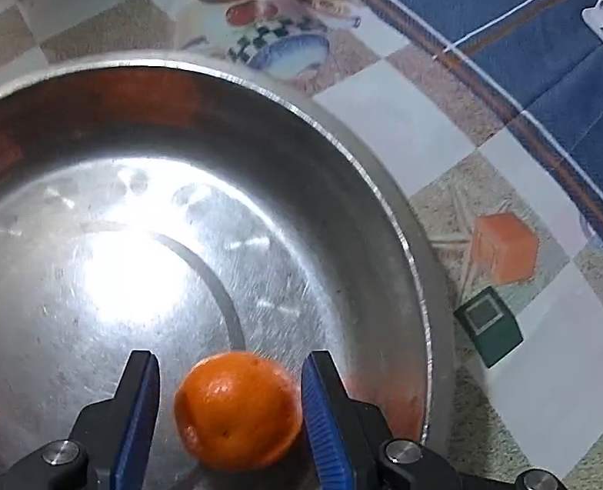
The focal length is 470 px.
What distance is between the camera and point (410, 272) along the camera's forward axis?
5.40 inches

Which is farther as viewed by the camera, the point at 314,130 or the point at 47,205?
the point at 47,205

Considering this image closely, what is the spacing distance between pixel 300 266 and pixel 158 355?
5.9 cm

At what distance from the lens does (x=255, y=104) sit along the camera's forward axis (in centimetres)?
16.2

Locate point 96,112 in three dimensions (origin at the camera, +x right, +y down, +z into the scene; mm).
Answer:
(-83, -55, 175)

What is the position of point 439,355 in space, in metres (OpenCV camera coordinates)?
(0.039, 0.031, 0.126)

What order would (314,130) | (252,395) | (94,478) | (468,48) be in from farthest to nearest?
(468,48)
(314,130)
(252,395)
(94,478)

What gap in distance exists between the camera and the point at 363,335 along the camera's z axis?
152mm

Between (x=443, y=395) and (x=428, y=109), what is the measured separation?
126 millimetres

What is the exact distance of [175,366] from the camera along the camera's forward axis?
15.5cm

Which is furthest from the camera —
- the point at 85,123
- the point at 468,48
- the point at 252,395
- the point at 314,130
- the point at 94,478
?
the point at 468,48

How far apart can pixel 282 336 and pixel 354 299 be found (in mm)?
27

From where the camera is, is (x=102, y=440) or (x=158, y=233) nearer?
(x=102, y=440)

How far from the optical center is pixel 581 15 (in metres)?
0.24

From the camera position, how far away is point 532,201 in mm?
182

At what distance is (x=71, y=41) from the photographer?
0.21 m

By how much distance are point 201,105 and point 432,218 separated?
98 mm

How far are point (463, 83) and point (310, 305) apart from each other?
0.420 feet

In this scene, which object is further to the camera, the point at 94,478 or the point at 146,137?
the point at 146,137

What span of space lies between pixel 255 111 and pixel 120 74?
0.188 ft

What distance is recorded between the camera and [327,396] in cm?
10.0

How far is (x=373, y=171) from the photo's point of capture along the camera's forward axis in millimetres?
147

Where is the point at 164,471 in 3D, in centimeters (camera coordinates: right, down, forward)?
(-4.4, 7.7, 14.1)
